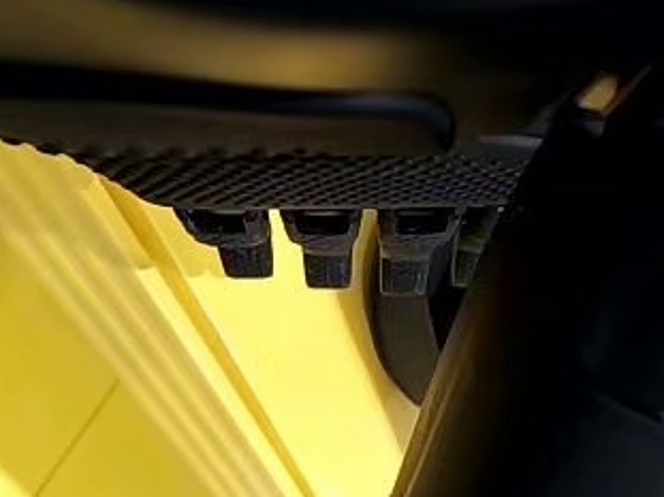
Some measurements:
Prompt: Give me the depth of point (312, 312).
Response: 27.7 cm.

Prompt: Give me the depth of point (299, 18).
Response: 5.6 cm.

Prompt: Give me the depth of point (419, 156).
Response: 7.5 cm.

